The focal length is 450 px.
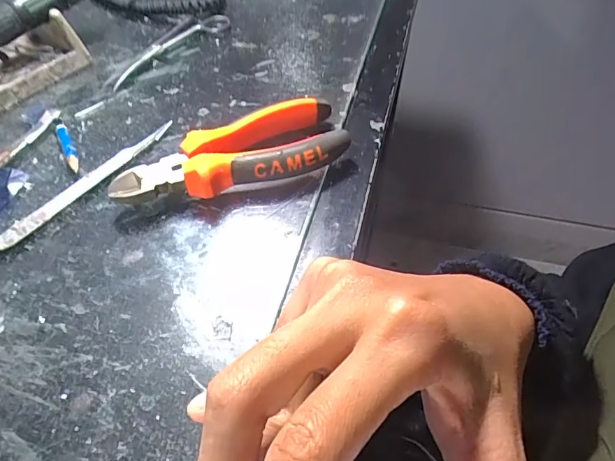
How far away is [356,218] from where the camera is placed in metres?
0.280

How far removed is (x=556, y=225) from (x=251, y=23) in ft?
2.977

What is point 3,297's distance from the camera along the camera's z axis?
24.4 cm

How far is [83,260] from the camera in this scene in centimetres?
26.0

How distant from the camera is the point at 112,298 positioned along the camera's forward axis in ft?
0.800

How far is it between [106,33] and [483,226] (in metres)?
0.926

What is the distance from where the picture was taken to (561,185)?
0.997 meters

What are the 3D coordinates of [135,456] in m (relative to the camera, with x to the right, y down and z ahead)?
(-0.075, 0.099, 0.196)

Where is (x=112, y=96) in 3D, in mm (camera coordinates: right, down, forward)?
(-155, -107, 355)

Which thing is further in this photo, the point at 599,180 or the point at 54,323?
the point at 599,180

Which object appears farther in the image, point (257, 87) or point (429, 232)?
point (429, 232)

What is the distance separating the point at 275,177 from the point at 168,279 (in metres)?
0.090

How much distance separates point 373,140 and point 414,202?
74.4cm

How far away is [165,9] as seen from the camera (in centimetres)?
41.6

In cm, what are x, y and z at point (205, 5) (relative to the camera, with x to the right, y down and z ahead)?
(-9.9, -21.6, 43.0)

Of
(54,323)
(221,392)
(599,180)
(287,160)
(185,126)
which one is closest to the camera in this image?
(221,392)

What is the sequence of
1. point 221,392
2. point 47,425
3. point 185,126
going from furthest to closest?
point 185,126, point 47,425, point 221,392

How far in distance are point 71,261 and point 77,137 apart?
11.0 cm

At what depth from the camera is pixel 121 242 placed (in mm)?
268

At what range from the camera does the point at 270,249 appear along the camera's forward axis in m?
0.264

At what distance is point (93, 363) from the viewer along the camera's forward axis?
22.2cm

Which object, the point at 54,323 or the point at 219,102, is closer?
the point at 54,323

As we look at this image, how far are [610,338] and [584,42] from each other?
738mm
